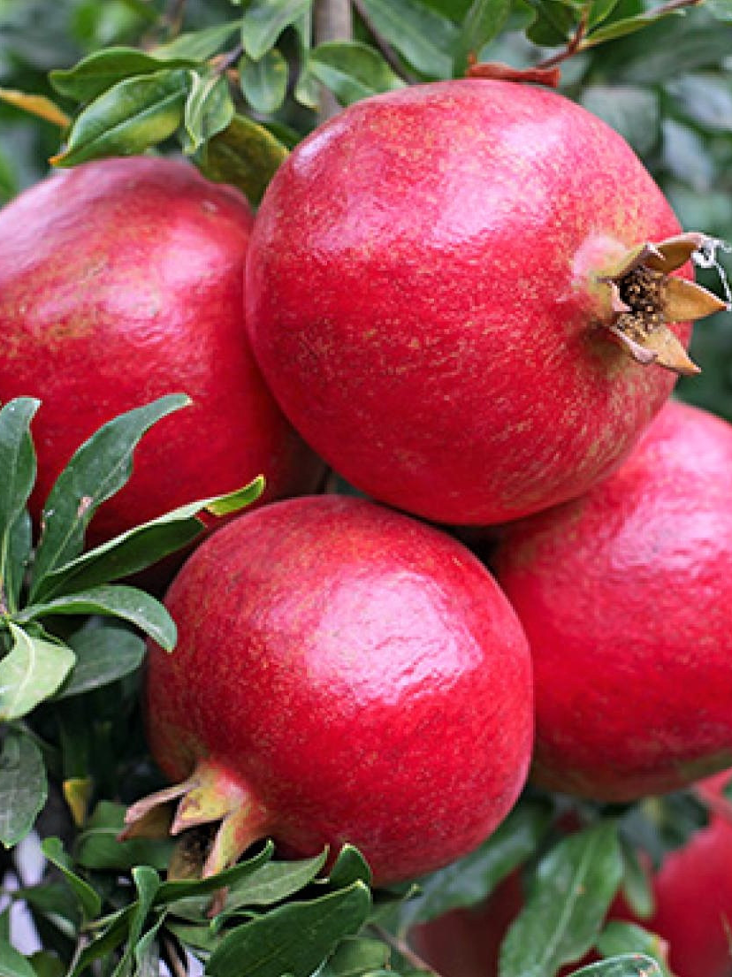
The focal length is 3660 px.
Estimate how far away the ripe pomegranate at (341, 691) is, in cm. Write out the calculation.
Edges: (377, 505), (377, 886)
Actual size ≈ 7.2 cm
Apparent size = 886 − 505 = 381 px
Distance = focal length × actual size / apparent size = 3660 × 7.2 / 381 = 69.2 cm
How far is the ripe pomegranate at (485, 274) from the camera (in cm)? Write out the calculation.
Edges: (463, 79), (463, 526)
Actual size ≈ 8.5 cm
Apparent size = 526 − 79 = 447 px
Distance = focal length × actual size / apparent size = 3660 × 8.5 / 447 = 69.6 cm
